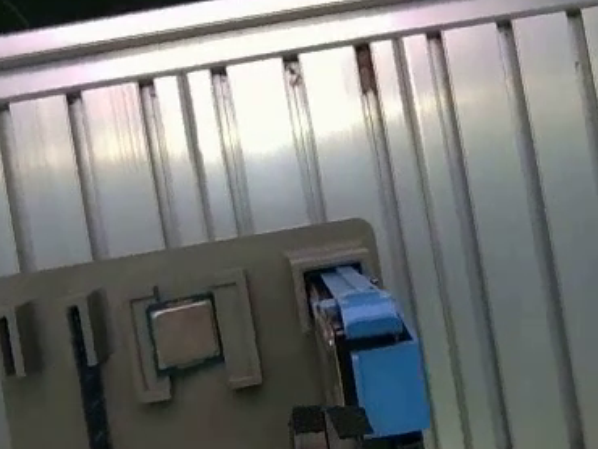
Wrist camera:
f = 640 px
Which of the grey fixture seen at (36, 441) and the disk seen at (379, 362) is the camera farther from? the grey fixture
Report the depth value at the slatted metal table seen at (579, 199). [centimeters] 35.8cm
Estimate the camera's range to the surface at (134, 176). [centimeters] 34.6cm
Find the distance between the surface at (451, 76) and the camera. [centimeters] 35.2cm
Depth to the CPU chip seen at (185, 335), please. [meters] 0.331m
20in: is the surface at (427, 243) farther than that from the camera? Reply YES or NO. NO
